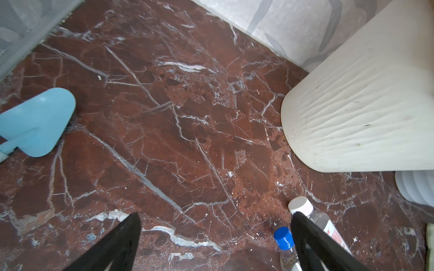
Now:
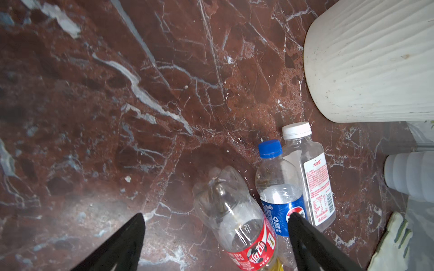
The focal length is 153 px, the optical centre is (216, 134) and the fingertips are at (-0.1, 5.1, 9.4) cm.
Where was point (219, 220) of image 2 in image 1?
out of view
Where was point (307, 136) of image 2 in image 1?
[310, 215]
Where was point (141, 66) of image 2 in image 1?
[173, 218]
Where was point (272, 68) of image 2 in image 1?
[263, 159]
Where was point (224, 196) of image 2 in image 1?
out of view
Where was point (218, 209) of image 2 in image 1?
out of view
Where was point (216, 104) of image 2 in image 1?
[231, 215]
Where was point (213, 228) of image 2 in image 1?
out of view
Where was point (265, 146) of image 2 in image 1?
[279, 240]
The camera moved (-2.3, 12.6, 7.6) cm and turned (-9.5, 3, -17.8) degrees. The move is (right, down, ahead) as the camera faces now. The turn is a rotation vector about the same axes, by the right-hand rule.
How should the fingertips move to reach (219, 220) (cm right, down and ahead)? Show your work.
Same point in image 1: out of view, so can't triangulate
Depth by eye ≈ 14.9 cm
Right of the camera ≈ 0.3 cm
Down from the camera ≈ 7.8 cm
Offset = (right, down, depth) - fingertips = (0.3, 7.8, 14.9) - (-0.1, 5.1, 9.4) = (0.4, 2.7, 5.5) cm
Between the fingers? no
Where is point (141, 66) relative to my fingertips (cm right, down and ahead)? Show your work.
Same point in image 1: (173, 218)
Lens distortion: small, but non-square pixels can throw off triangulation
Depth by eye ≈ 17.2 cm
Right of the camera ≈ -8.4 cm
Down from the camera ≈ -7.3 cm
Offset = (right, down, depth) - fingertips = (-8.4, -7.3, 17.2) - (-0.1, 5.1, 9.4) = (-8.3, -12.4, 7.8) cm
Between the fingers? no
